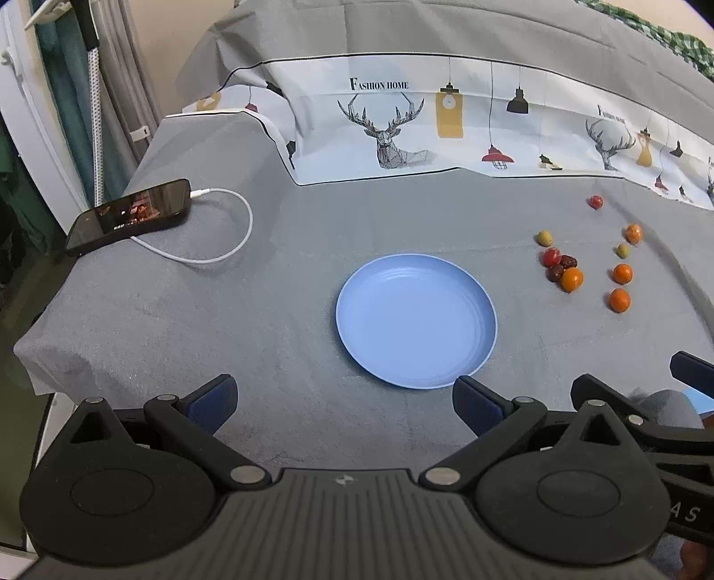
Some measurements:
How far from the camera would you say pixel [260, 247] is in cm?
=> 42.5 centimeters
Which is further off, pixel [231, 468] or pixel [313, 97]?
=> pixel [313, 97]
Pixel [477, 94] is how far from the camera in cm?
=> 59.1 centimeters
